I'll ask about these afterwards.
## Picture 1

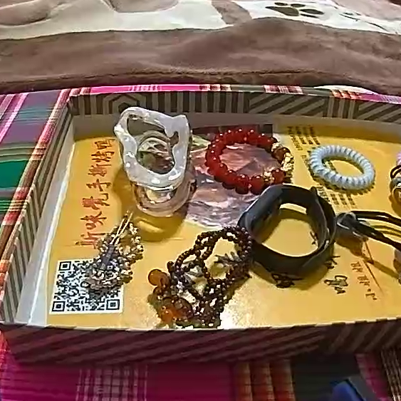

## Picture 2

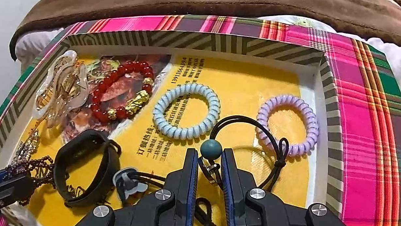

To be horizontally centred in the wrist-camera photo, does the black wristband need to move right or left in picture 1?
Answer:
left
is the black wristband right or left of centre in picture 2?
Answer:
left
